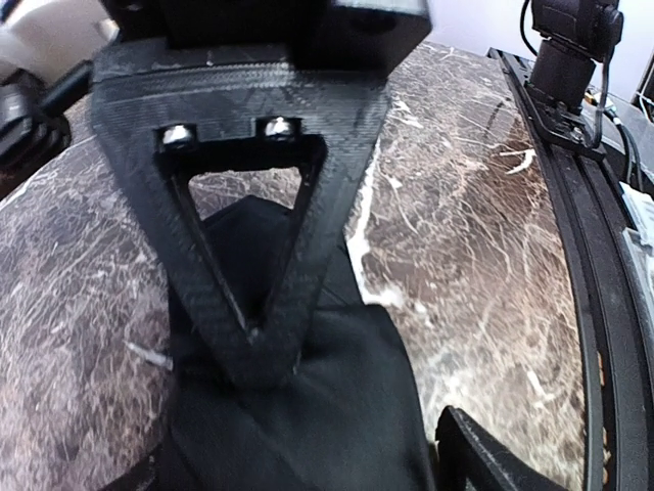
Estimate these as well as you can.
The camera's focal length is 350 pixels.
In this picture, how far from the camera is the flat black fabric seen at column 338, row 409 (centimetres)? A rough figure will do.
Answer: 9
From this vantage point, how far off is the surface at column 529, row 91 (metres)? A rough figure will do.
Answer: 0.29
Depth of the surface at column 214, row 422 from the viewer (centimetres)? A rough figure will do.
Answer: 9
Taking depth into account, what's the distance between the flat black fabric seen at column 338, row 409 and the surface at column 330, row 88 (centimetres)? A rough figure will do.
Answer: 8
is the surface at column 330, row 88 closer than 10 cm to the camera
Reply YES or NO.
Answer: YES
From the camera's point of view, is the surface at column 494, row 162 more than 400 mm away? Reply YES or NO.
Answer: NO
